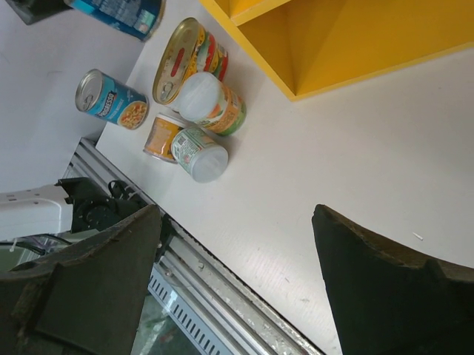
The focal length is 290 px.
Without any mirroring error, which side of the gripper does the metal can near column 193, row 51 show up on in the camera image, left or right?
left
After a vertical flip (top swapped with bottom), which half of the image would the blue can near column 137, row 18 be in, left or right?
left
